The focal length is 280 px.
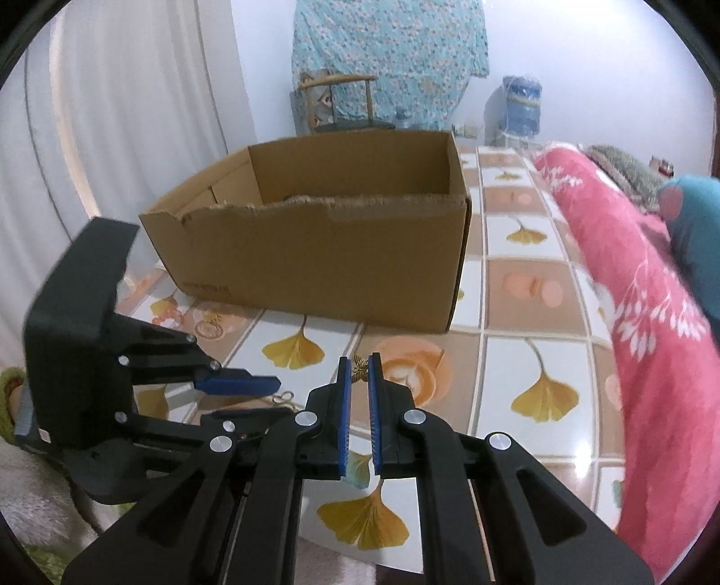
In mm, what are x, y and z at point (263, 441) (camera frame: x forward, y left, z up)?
(66, 26, -40)

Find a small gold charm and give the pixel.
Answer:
[359,370]

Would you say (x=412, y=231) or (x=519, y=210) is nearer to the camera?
(x=412, y=231)

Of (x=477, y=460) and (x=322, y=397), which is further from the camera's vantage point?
(x=322, y=397)

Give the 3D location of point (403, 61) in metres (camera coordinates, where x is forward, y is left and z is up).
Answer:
(1.283, -0.300, 1.523)

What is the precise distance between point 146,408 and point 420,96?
1.990 meters

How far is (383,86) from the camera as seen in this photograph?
1.448 m

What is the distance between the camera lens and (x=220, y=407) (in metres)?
0.177

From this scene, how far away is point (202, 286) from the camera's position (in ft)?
0.831

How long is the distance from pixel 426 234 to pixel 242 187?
12.57 inches

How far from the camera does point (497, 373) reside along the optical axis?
171 mm

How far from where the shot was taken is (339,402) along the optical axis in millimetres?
88

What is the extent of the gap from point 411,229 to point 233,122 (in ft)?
5.915

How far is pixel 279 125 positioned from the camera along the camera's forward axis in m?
1.579

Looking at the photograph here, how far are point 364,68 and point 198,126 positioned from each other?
1.136 metres

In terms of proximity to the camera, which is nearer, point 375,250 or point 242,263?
point 375,250

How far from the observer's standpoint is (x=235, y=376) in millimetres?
160

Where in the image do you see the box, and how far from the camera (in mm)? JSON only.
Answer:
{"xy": [315, 270], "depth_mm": 193}

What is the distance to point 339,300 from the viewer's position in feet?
0.692
